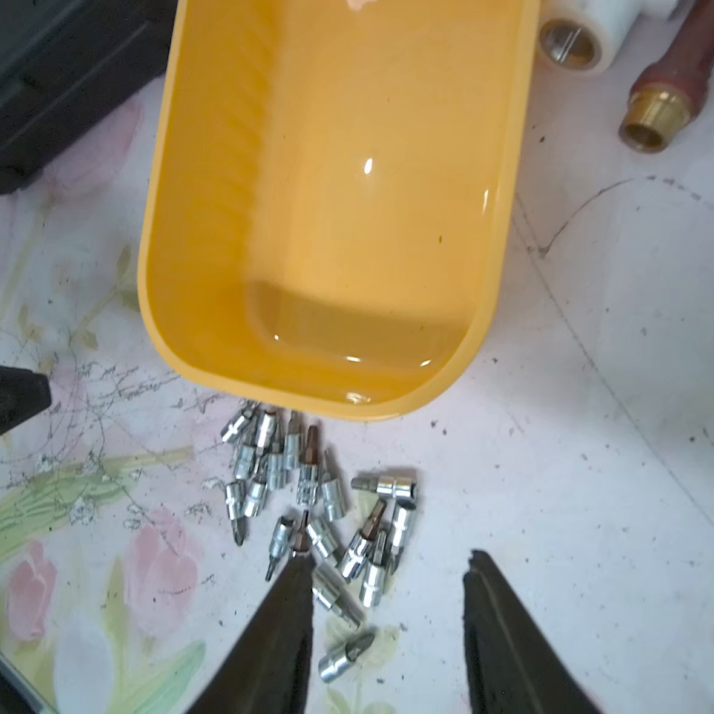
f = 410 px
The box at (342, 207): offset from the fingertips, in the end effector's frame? left 2.5 centimeters, up 4.9 centimeters and forward 17.1 centimeters
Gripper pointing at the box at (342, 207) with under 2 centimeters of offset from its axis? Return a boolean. false
